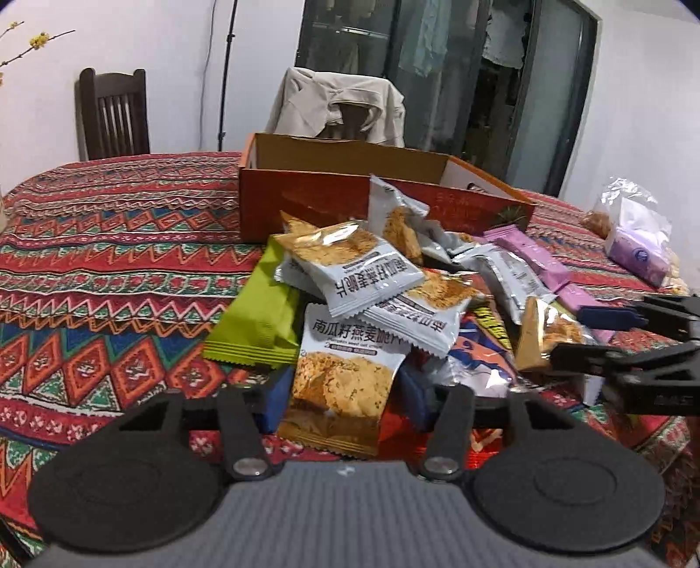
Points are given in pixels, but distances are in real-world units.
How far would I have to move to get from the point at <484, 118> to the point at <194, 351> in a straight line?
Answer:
405.9 centimetres.
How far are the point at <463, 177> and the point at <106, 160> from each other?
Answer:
68.2 centimetres.
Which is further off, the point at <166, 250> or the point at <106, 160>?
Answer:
The point at <106, 160>.
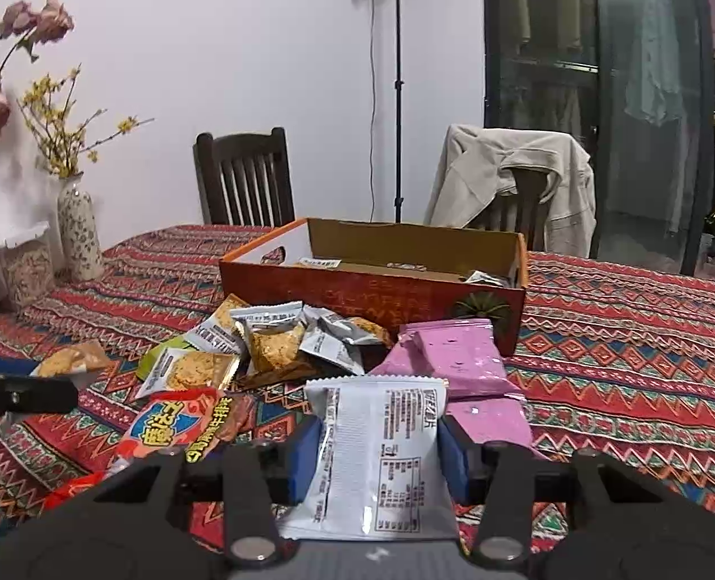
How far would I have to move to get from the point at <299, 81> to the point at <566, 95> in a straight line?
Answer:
174.0 centimetres.
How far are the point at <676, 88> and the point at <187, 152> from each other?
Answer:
248.8 centimetres.
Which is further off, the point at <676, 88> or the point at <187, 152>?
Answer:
The point at <676, 88>.
